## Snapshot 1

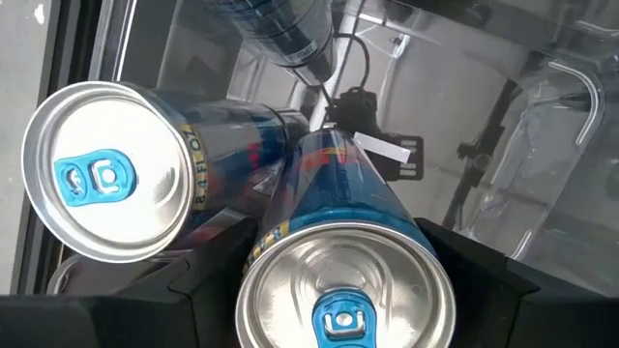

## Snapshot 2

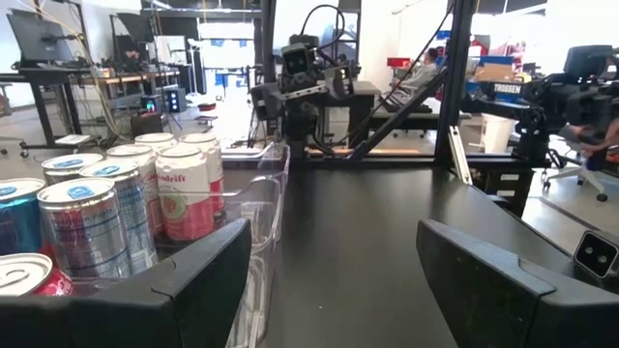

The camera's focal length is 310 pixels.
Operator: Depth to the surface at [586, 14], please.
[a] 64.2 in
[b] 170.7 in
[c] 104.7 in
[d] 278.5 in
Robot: [c] 104.7 in
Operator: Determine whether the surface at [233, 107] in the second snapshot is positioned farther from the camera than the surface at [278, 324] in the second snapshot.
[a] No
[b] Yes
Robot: [b] Yes
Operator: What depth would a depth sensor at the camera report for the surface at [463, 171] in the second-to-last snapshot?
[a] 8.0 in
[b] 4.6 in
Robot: [a] 8.0 in
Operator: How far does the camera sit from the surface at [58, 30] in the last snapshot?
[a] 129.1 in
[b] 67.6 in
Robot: [a] 129.1 in
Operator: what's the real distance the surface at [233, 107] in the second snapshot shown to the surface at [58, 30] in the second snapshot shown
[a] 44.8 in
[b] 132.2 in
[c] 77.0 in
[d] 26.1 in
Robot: [c] 77.0 in
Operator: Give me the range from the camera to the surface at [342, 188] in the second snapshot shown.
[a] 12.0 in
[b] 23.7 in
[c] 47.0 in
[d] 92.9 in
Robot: [b] 23.7 in
